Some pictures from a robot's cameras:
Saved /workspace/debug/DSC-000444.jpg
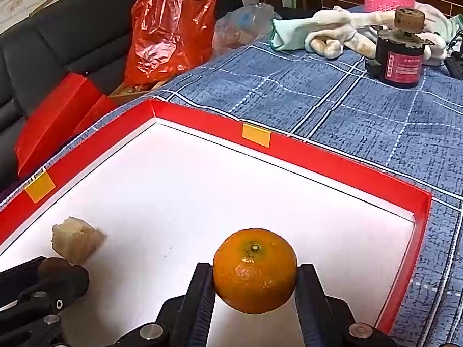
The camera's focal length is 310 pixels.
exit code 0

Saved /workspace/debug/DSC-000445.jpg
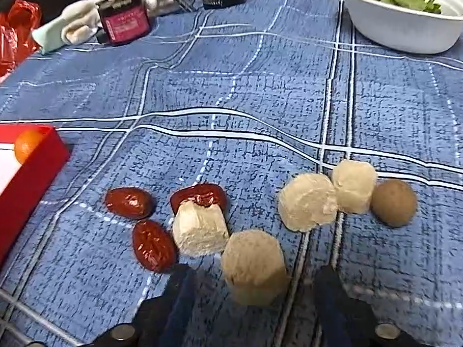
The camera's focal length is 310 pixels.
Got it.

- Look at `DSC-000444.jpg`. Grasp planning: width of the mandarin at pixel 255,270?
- 30 mm
